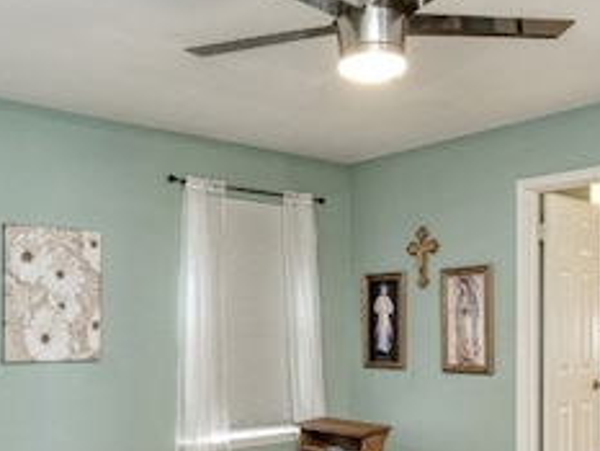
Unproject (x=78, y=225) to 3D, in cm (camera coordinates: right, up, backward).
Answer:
(-122, -3, -431)

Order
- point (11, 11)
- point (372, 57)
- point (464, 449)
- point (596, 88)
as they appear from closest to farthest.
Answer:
point (372, 57), point (11, 11), point (596, 88), point (464, 449)

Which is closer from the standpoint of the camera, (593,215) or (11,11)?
(11,11)

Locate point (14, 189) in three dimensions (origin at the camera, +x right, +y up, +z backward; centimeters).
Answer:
(-149, 16, -414)

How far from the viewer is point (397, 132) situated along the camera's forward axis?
475cm

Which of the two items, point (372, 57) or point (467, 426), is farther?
point (467, 426)

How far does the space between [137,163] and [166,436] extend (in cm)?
162

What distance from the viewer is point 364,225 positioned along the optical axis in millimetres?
5488

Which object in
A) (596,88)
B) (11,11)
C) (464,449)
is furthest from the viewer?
(464,449)

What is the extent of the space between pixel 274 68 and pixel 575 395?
2749 millimetres

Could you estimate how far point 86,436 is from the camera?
416 cm

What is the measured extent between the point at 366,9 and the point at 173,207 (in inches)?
107

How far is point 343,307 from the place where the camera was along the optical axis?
550 cm

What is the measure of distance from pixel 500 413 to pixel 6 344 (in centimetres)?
281

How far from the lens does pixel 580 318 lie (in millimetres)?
4714

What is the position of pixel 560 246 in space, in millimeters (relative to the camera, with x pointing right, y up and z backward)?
(1606, -141, -4590)

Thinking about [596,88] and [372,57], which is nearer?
[372,57]

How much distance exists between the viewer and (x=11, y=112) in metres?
4.19

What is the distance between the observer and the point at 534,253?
4.45 meters

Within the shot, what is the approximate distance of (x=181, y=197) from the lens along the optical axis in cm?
470

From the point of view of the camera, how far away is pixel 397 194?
5242mm

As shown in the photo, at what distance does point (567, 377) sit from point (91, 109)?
321cm

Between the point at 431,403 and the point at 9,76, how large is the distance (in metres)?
3.09
